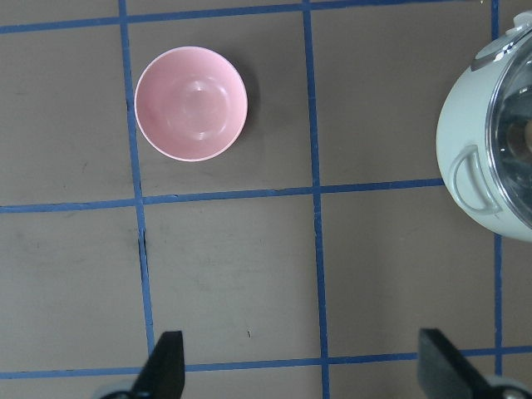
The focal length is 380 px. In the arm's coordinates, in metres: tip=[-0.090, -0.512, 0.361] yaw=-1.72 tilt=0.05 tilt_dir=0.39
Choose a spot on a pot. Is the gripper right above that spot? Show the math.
Pot: at (485, 124)
Spot straight below the gripper: (284, 225)
Error right in the image ≈ 0.197 m
Error up in the image ≈ 0.116 m
Image right, in the arm's axes = (cos(yaw), sin(yaw)) = (cos(-1.72), sin(-1.72)) = (-0.149, -0.989)
Image up, in the arm's axes = (-sin(yaw), cos(yaw)) = (0.989, -0.149)
Move = error right · image right + error up · image up = 0.197 · (-0.149, -0.989) + 0.116 · (0.989, -0.149) = (0.085, -0.212) m
Goal = tip + move = (-0.090, -0.512) + (0.085, -0.212) = (-0.005, -0.724) m
Length of the move = √(0.085² + (-0.212)²) = 0.228 m
Lined up (within 0.02 m)? 0.228 ≥ 0.02, so no
